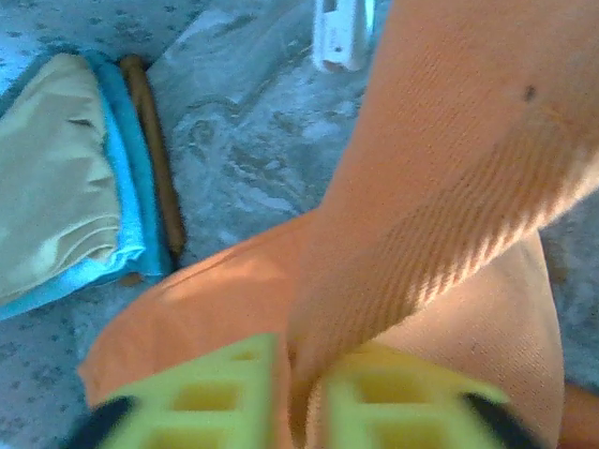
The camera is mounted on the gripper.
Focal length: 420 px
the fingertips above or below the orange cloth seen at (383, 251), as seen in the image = below
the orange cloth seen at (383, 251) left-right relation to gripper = right
